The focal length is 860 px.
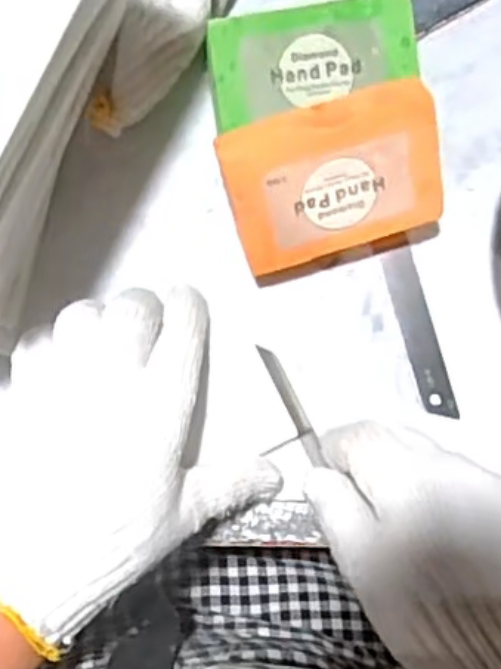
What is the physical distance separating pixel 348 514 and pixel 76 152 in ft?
0.69

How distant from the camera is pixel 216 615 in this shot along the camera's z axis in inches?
19.64

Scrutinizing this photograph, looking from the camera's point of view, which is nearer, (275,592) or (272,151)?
(272,151)

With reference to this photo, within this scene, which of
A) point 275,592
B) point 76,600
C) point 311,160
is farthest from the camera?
point 275,592

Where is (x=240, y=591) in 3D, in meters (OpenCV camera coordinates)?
(-0.006, 0.160, 0.519)

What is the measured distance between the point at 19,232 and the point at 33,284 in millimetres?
42

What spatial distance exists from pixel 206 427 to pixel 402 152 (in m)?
0.15

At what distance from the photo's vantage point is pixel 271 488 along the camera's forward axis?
16.06 inches

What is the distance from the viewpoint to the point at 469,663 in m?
0.32

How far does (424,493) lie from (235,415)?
0.11 metres

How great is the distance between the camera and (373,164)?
38.3 centimetres

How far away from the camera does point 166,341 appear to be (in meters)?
0.38

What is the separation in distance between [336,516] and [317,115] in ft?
0.57

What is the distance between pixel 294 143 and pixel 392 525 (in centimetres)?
16.8

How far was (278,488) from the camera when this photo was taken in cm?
41.7

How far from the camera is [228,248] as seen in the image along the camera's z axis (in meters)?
0.43

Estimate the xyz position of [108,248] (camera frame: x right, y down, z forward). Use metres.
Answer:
(-0.070, -0.041, 0.426)

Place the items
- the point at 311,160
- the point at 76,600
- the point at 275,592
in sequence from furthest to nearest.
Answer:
the point at 275,592, the point at 311,160, the point at 76,600

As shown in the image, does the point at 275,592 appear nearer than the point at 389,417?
No

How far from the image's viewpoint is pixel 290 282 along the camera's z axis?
426mm

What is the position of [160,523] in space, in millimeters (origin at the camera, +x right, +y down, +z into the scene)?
(-38, 80, 357)

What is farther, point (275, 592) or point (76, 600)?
point (275, 592)

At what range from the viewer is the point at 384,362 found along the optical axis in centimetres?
42.5
